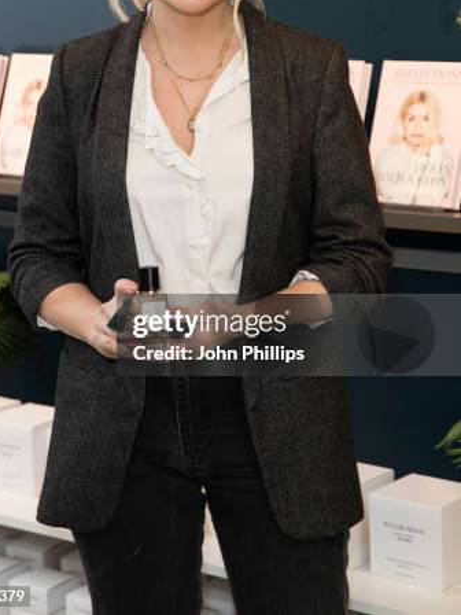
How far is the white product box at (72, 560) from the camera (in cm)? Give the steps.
Edge pixels: (73, 549), (74, 574)
True size ≈ 6.1 cm
Size in the image = √((74 - 73)² + (574 - 549)²) = 25 px
Focal length ≈ 1250 px
Distance = focal length · true size / size in the image = 1250 · 6.1 / 25 = 305.0 cm
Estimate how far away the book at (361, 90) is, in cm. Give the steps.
Edge pixels: (363, 60), (363, 121)
True size ≈ 13.2 cm
Size in the image = 121 - 60 = 61 px
Distance = focal length · true size / size in the image = 1250 · 13.2 / 61 = 270.5 cm
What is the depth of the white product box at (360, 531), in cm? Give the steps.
Edge pixels: (376, 465), (365, 568)
True size ≈ 21.1 cm
Size in the image = √((376 - 365)² + (568 - 465)²) = 104 px
Distance = focal length · true size / size in the image = 1250 · 21.1 / 104 = 253.6 cm
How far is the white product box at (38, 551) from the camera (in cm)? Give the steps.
Edge pixels: (6, 544), (62, 556)
True size ≈ 14.0 cm
Size in the image = √((62 - 6)² + (556 - 544)²) = 57 px
Distance = focal length · true size / size in the image = 1250 · 14.0 / 57 = 307.0 cm
